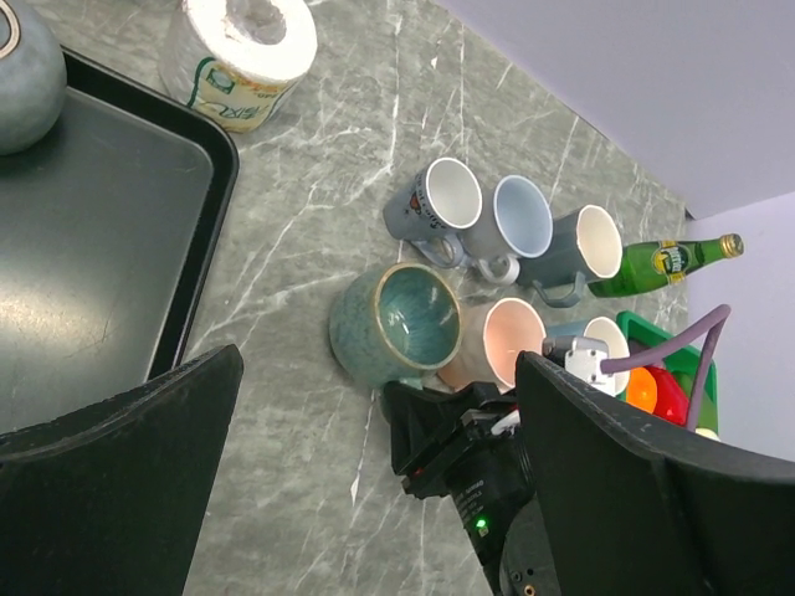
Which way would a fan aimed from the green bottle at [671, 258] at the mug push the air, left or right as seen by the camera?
left
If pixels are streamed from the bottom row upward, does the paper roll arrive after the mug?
yes
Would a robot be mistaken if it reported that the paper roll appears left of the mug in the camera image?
no
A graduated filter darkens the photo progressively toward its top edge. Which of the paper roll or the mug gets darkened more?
the paper roll
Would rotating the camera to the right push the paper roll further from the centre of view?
yes
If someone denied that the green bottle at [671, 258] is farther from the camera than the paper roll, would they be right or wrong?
wrong
